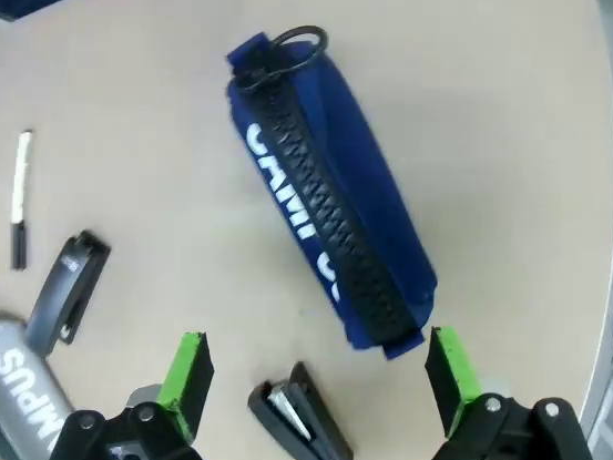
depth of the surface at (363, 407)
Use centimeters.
33.4 cm

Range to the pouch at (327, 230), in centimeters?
21.5 cm

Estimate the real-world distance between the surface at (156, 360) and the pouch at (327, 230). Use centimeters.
22.8 cm

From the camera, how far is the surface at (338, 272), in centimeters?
22.0 cm

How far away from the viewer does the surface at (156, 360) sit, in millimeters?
337 mm

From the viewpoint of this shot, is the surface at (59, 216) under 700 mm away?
Yes

